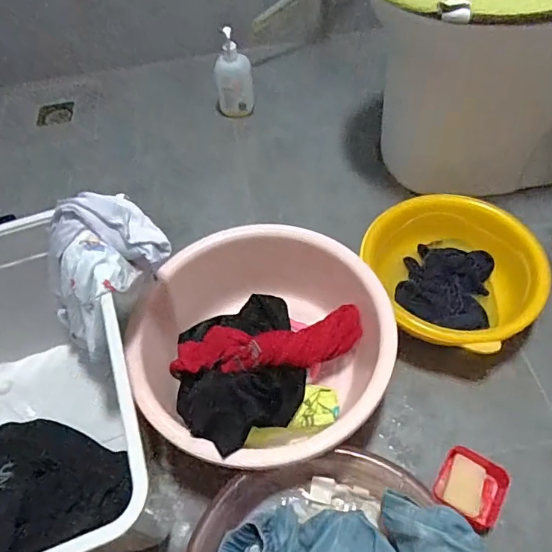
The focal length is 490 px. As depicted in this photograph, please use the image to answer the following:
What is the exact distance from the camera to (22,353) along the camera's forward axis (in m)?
0.861

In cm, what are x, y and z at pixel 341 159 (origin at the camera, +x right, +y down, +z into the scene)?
(15.1, -27.0, 113.5)

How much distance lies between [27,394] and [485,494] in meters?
0.736

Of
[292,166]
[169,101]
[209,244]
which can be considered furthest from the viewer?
[169,101]

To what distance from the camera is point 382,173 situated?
1094mm

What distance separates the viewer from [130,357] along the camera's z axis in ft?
2.309

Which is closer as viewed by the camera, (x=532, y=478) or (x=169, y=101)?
(x=532, y=478)

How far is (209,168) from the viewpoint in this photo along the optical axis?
1161mm

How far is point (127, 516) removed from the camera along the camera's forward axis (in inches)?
18.10

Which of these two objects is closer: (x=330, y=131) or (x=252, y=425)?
(x=252, y=425)

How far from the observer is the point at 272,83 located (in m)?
1.302

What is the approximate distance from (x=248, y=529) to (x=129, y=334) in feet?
1.042

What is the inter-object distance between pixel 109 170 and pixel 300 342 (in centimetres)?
71.7

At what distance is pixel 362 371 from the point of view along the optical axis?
2.618 feet

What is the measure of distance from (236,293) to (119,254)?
0.269 metres

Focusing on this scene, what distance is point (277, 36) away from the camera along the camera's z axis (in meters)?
1.352

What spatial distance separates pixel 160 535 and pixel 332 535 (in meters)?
0.251

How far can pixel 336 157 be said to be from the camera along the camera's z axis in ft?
3.739

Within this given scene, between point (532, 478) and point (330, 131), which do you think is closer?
point (532, 478)

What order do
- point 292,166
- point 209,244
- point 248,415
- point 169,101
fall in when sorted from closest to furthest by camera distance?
1. point 248,415
2. point 209,244
3. point 292,166
4. point 169,101

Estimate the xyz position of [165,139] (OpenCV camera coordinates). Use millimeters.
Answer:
(-276, -341, 1230)

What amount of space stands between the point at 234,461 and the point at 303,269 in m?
0.371

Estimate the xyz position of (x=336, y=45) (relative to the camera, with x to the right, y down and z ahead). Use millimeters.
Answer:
(169, -641, 1364)
